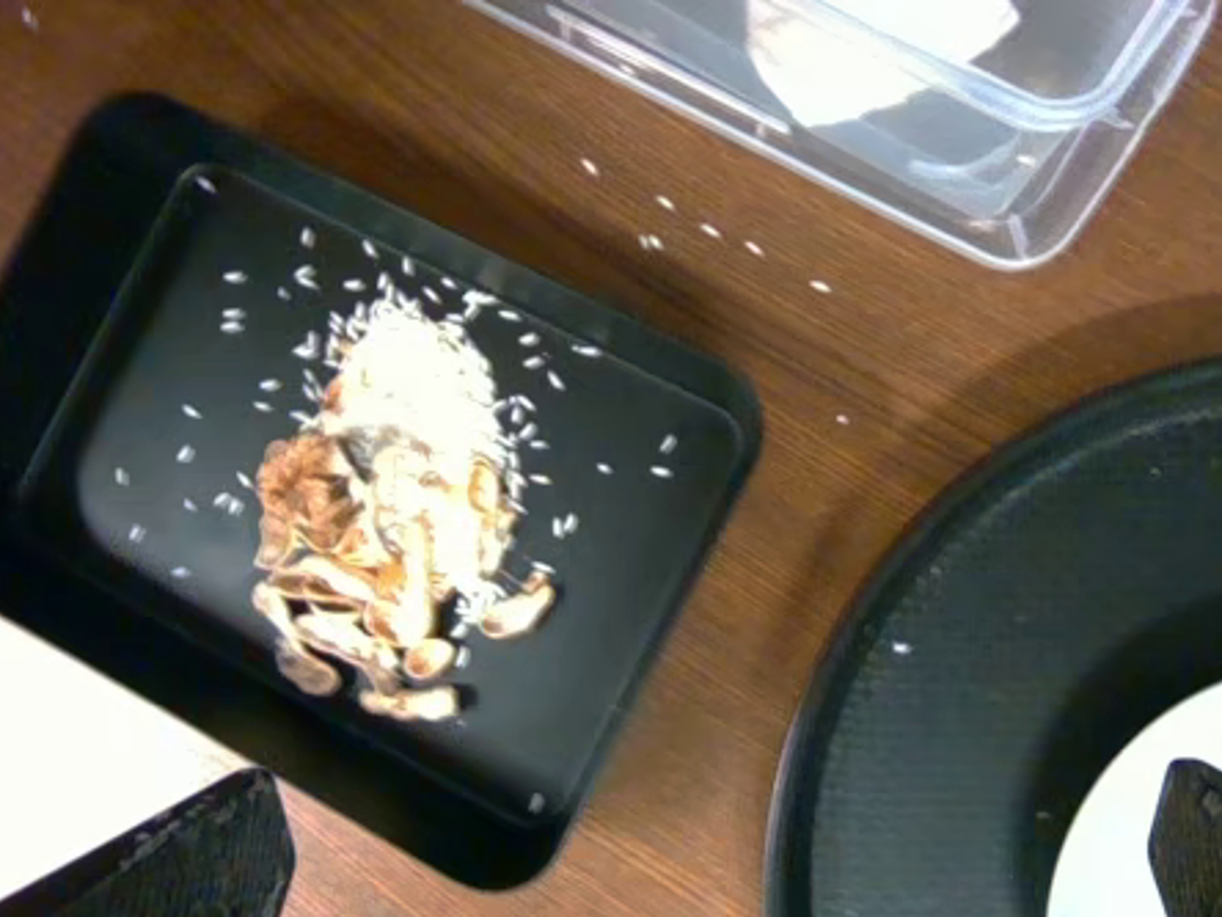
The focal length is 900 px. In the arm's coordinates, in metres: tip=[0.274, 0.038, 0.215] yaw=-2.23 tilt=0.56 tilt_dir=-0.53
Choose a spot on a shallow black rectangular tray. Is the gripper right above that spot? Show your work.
Shallow black rectangular tray: pixel (86, 552)
Where the gripper would land: (776, 652)
Error right in the image ≈ -0.268 m
Error up in the image ≈ 0.033 m
Image right, in the arm's axes = (cos(yaw), sin(yaw)) = (cos(-2.23), sin(-2.23)) = (-0.612, -0.790)
Image up, in the arm's axes = (-sin(yaw), cos(yaw)) = (0.790, -0.612)
Move = error right · image right + error up · image up = -0.268 · (-0.612, -0.790) + 0.033 · (0.790, -0.612) = (0.190, 0.192) m
New position = tip + move = (0.274, 0.038) + (0.190, 0.192) = (0.464, 0.230) m
Length of the move = √(0.190² + 0.192²) = 0.270 m
Lined up (within 0.02 m)? 0.270 ≥ 0.02, so no
